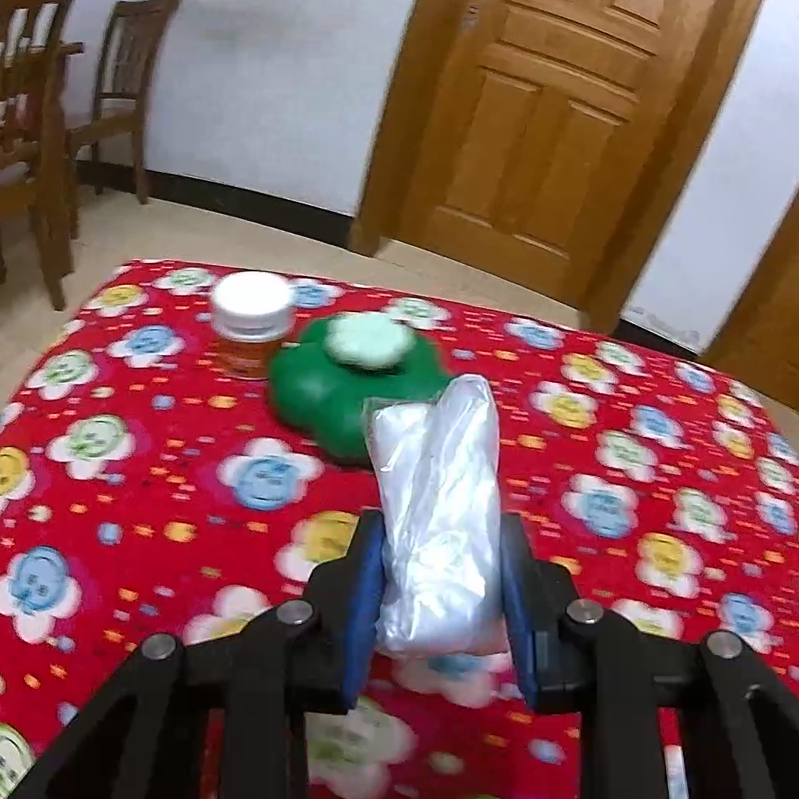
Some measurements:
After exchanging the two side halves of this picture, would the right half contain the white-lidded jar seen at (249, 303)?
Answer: yes
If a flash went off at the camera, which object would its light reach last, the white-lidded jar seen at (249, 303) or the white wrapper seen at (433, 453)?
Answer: the white-lidded jar
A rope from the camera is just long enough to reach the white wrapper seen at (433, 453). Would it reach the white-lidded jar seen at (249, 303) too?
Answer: no
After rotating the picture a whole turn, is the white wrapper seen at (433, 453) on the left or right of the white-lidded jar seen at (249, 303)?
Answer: right
